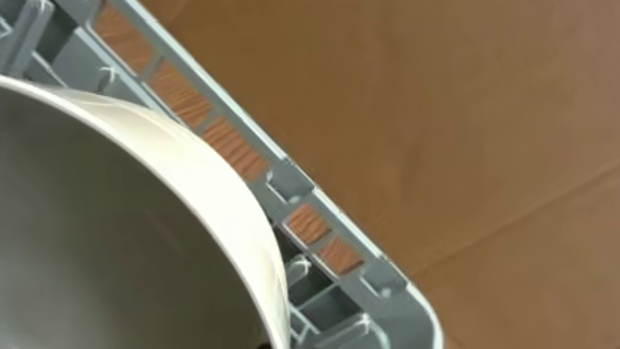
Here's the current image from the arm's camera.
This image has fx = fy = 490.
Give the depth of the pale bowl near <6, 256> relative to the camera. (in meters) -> 0.134 m or so.
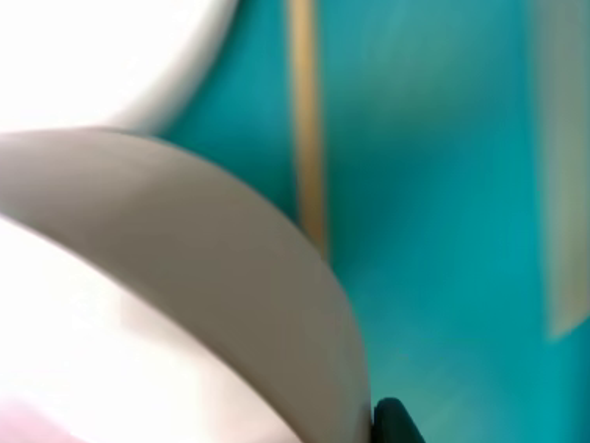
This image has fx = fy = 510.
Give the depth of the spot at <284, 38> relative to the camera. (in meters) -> 0.158 m or so.
